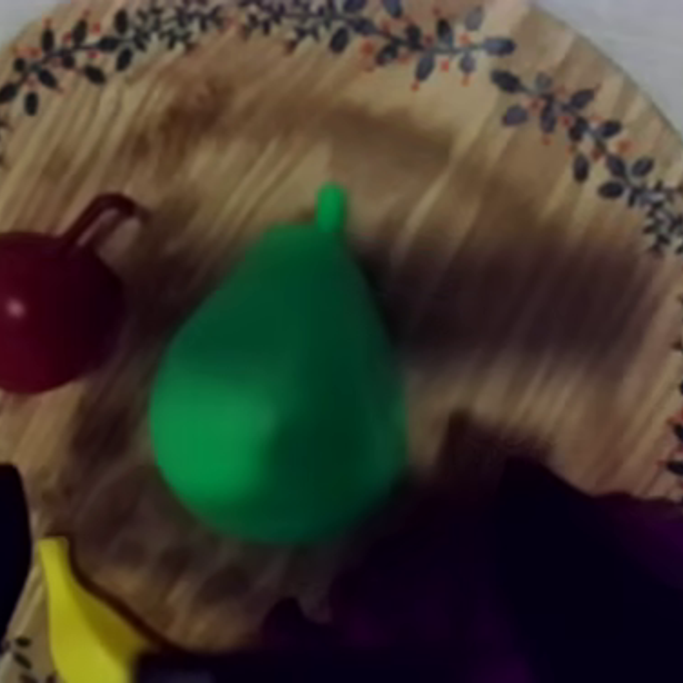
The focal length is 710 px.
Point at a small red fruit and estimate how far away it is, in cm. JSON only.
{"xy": [35, 313], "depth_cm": 19.0}
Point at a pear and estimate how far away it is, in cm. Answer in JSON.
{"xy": [280, 409], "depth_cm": 16.3}
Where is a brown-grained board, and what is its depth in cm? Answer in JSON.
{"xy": [542, 218], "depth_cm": 19.1}
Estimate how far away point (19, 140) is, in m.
0.221
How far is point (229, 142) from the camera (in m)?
0.211
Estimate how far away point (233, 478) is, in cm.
16.9
